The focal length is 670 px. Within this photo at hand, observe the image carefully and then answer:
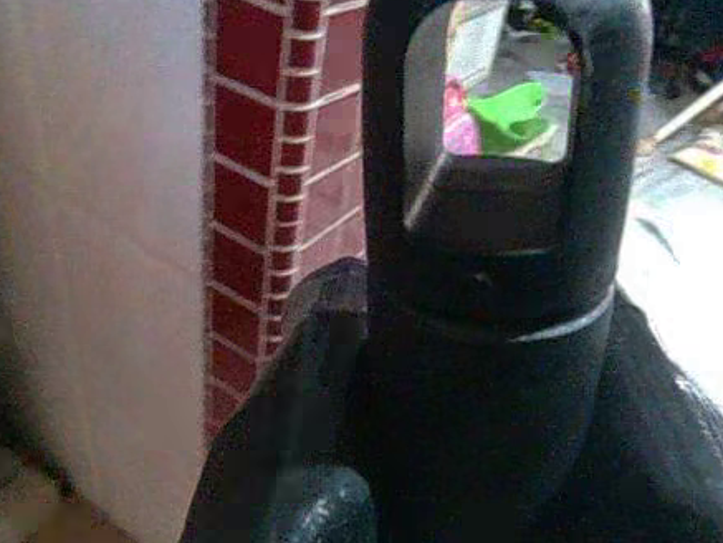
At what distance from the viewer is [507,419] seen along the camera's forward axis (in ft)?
0.20

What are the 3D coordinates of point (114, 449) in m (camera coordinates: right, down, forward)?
(-0.277, 0.200, 0.781)

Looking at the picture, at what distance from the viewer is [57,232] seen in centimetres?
59.5

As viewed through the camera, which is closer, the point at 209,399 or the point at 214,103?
the point at 214,103

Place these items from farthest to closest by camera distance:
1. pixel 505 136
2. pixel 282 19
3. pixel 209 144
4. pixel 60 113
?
pixel 505 136 → pixel 60 113 → pixel 209 144 → pixel 282 19

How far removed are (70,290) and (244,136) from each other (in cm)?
33.4

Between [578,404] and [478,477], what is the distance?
0.038 ft

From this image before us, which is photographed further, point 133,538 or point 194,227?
point 133,538

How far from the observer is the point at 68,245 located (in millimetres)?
594

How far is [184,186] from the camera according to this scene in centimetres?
44.9

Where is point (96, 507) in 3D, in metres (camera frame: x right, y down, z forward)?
(-0.339, 0.303, 0.893)

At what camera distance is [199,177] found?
43.3cm

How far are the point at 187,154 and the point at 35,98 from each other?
0.17 metres

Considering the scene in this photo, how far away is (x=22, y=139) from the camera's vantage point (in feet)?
1.82

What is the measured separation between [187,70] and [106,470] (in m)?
0.59

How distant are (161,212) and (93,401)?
351 millimetres

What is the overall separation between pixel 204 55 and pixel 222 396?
0.898ft

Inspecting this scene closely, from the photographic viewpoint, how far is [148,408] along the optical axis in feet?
2.14

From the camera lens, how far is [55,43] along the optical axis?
18.31 inches

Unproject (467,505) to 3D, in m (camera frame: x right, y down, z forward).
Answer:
(0.010, 0.023, 0.065)

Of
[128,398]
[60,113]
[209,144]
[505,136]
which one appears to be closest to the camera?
[209,144]

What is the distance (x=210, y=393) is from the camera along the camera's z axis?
0.55 metres

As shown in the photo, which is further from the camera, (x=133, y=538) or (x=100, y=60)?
(x=133, y=538)
